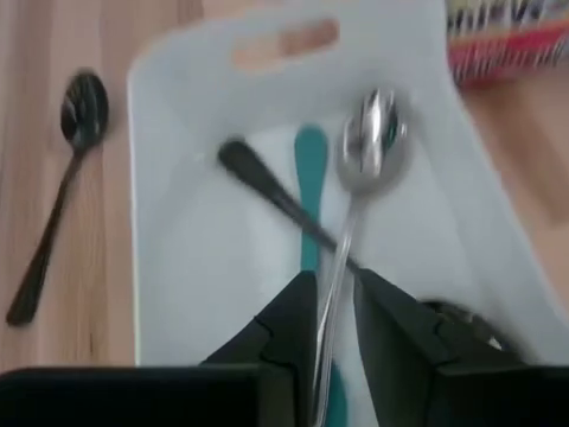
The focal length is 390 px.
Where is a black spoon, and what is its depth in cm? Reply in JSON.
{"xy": [84, 110], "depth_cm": 25.7}
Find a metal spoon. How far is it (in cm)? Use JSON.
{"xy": [371, 146], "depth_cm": 21.2}
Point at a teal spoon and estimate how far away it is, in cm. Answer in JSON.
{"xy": [311, 147], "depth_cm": 23.0}
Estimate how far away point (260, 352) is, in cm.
6.1
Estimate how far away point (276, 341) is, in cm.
6.5
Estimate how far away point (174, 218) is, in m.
0.233
